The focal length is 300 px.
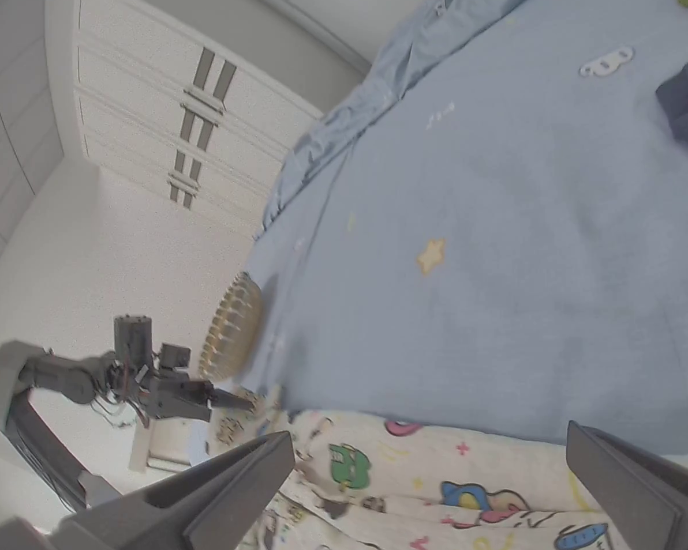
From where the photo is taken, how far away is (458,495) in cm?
12.6

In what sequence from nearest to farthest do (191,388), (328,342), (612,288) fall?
(612,288) < (328,342) < (191,388)

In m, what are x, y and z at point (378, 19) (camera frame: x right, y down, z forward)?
(0.097, -1.296, 1.255)

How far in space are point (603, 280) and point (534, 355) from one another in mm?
54

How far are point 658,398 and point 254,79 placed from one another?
1579 mm

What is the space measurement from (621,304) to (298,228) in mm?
704

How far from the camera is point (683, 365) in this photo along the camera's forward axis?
0.066 metres

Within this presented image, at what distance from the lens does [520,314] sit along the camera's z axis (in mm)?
151

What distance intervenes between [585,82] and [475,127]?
124 mm

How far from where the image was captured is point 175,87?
134.5 centimetres

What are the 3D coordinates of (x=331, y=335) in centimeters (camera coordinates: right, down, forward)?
(-1.6, 7.0, 34.9)

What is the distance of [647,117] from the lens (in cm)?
11.3

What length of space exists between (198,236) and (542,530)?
10.320ft

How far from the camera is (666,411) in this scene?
0.066 meters

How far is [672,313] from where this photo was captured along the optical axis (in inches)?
3.05

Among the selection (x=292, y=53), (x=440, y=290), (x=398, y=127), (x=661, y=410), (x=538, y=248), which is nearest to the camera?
(x=661, y=410)

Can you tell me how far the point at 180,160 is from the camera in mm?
1851

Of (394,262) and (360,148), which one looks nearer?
(394,262)

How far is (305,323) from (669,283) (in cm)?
40.9

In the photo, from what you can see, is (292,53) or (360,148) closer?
(360,148)

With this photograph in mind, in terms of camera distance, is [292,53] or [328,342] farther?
[292,53]

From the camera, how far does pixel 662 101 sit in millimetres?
103

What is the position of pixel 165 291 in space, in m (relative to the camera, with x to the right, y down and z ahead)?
(-1.877, 0.154, 3.037)
